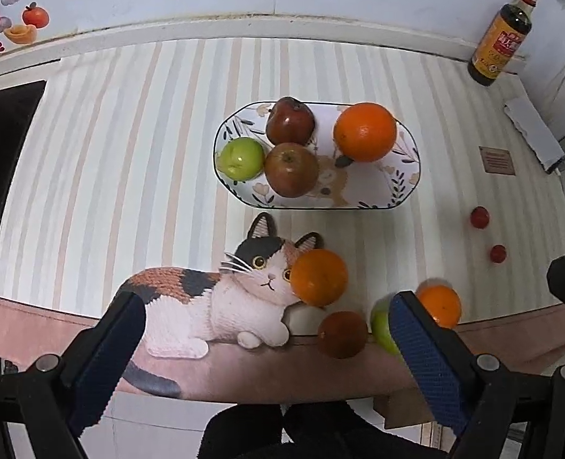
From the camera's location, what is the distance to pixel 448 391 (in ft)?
0.238

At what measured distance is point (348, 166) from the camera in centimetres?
43.3

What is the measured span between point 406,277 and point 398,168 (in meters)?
0.150

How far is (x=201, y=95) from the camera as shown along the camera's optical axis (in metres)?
0.463

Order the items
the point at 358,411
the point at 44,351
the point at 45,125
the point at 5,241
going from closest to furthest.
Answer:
the point at 44,351
the point at 5,241
the point at 45,125
the point at 358,411

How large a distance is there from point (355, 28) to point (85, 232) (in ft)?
1.781

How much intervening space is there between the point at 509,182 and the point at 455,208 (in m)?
0.139

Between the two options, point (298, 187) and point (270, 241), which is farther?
point (270, 241)

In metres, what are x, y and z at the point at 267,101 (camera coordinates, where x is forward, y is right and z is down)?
(0.466, -0.021, -0.192)

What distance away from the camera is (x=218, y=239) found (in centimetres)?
40.3

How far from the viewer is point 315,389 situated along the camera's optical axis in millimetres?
359

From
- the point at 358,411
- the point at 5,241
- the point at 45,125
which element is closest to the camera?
the point at 5,241

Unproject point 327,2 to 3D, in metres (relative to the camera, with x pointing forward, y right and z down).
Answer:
(0.443, 0.079, -0.370)

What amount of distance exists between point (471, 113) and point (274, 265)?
435mm

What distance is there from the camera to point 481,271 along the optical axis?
410mm

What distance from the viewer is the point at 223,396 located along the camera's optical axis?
351 millimetres

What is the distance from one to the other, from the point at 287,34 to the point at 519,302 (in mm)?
585

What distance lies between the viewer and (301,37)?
0.506 m

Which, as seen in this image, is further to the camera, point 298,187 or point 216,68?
point 216,68

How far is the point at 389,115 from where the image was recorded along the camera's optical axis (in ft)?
1.253

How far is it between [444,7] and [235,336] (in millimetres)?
613

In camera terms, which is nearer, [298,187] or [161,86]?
[298,187]

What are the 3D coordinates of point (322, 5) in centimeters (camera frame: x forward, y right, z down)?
(45.1, 7.2, -36.8)
